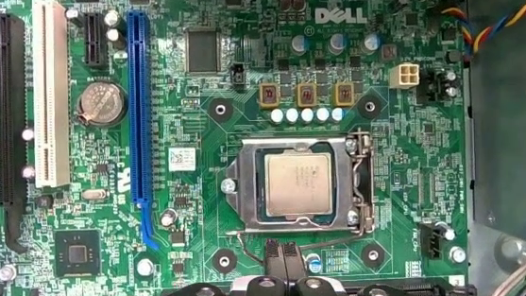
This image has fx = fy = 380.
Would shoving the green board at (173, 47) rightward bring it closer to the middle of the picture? Yes
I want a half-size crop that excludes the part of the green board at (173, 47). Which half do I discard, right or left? Left
